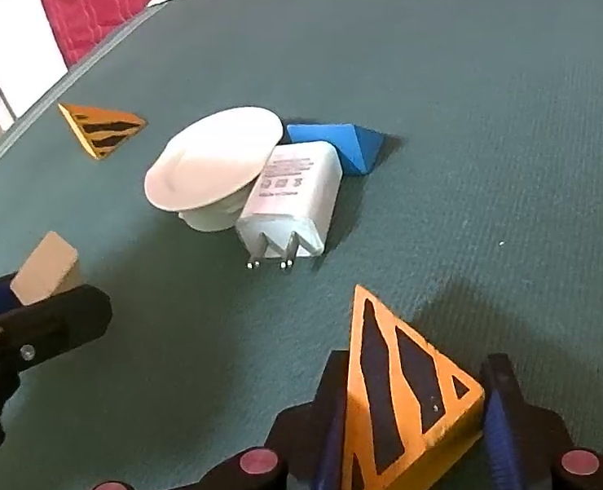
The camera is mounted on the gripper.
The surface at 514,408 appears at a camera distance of 86 millimeters.
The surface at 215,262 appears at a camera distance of 201 millimeters.
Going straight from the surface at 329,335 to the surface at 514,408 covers 80 millimeters.
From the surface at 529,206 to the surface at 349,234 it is 67 millimeters.
